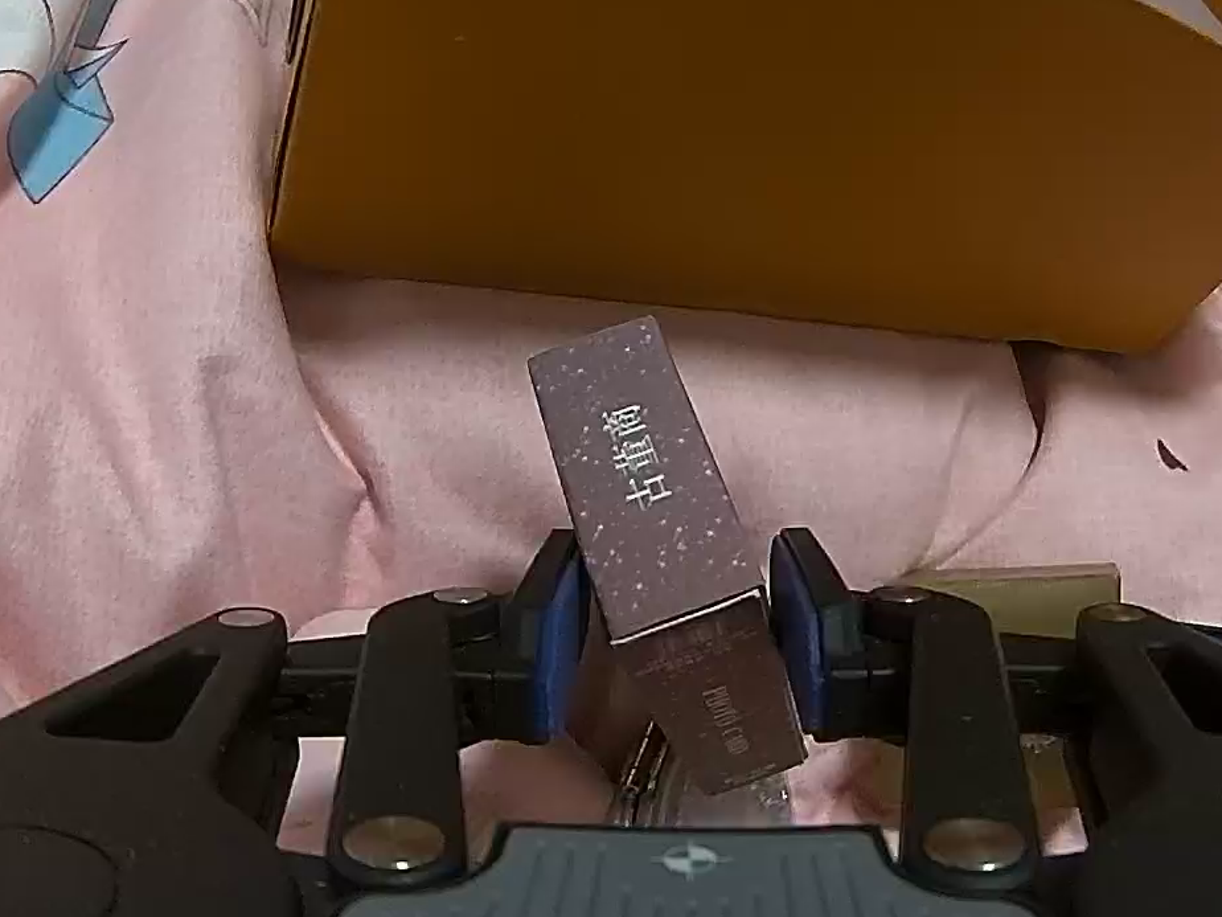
Is the slim purple speckled box seen at 650,496 too wide to fit in the gripper, which opens to 0.01 m? Reply YES or NO. Answer: YES.
In the image, going from the slim purple speckled box seen at 650,496 to the open orange cardboard box seen at 790,73, is the direction up or down? Answer: Up.
